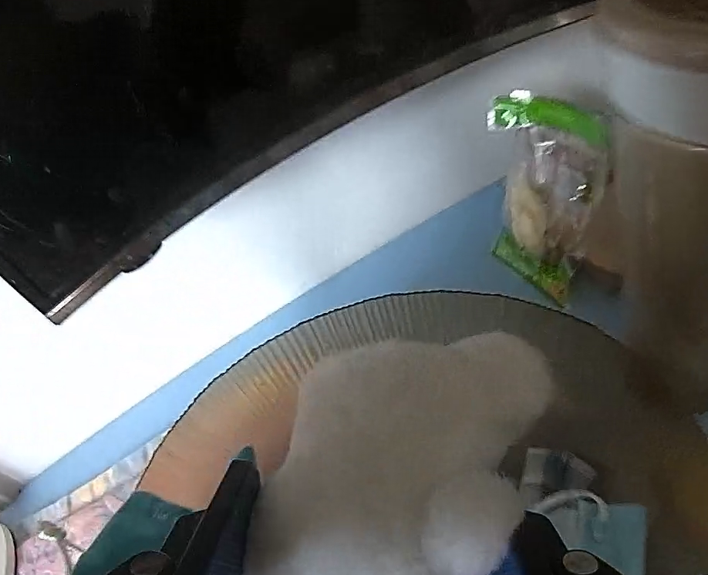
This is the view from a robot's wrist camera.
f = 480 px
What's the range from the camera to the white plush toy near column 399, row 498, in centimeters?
10.1
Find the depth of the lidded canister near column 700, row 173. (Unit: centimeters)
11.9
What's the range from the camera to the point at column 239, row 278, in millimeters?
376
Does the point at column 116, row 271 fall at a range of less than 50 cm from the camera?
Yes.
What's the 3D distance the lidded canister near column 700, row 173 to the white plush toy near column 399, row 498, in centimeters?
13.2
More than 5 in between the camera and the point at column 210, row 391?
Yes.
